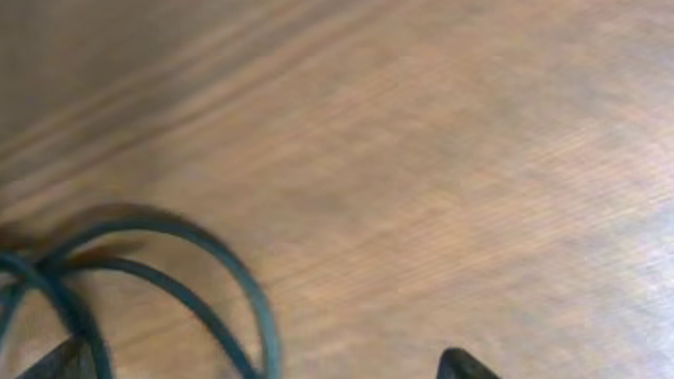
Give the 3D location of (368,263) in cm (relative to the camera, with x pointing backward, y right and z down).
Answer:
(-24.4, 1.1, 2.8)

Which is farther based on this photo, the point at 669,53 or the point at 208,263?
the point at 208,263

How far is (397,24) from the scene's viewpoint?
0.754ft

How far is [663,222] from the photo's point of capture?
8.78 inches

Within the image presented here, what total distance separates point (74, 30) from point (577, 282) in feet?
0.720

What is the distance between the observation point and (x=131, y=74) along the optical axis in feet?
0.826

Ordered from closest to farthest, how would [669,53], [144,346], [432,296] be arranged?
[669,53]
[432,296]
[144,346]

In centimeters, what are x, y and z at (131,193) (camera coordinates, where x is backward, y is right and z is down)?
(-25.9, -8.7, 0.2)

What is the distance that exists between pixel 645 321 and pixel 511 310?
0.043 metres

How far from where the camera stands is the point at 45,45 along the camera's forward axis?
258 millimetres

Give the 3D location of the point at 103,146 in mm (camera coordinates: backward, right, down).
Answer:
(-258, -99, -18)

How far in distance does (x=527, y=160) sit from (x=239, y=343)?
132 millimetres

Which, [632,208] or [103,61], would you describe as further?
[103,61]

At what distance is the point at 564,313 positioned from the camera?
0.233 m

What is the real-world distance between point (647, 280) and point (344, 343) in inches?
4.27

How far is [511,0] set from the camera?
222 millimetres

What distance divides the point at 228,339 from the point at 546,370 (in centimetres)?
12.1

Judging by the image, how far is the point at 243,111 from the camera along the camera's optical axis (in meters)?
0.245

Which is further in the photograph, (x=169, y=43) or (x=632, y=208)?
(x=169, y=43)

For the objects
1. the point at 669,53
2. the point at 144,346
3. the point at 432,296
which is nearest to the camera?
the point at 669,53

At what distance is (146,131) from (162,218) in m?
0.037

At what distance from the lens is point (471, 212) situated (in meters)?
0.234

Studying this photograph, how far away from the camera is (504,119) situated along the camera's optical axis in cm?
22.8
